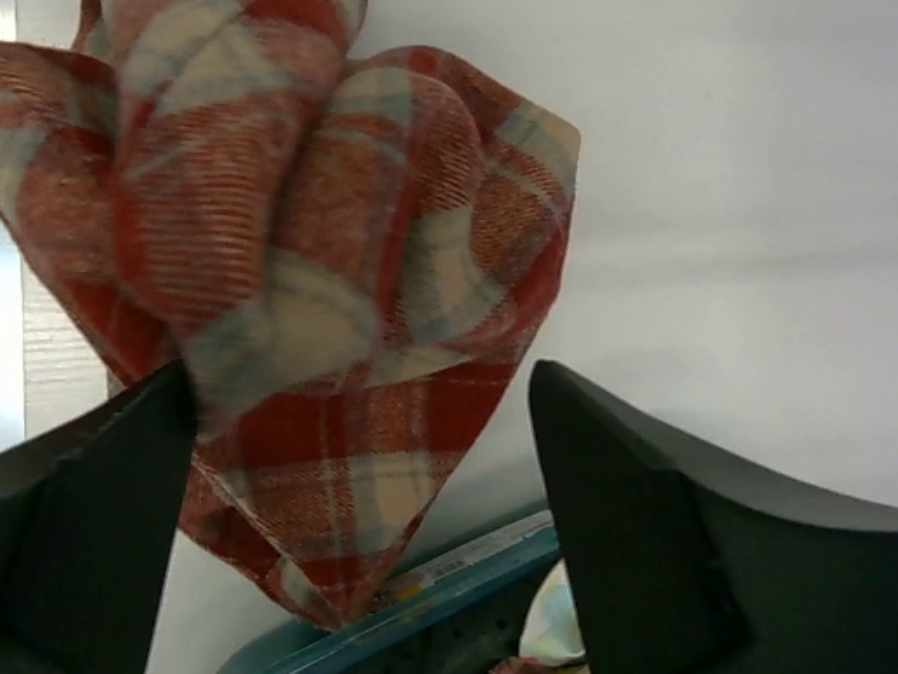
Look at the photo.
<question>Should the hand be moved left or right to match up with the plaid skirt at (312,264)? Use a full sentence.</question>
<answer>Relative to the gripper, the plaid skirt at (312,264) is on the left.</answer>
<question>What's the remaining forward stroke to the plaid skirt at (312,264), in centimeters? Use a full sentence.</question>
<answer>Along where the gripper points, the separation between its tips and the plaid skirt at (312,264) is 2.2cm.</answer>
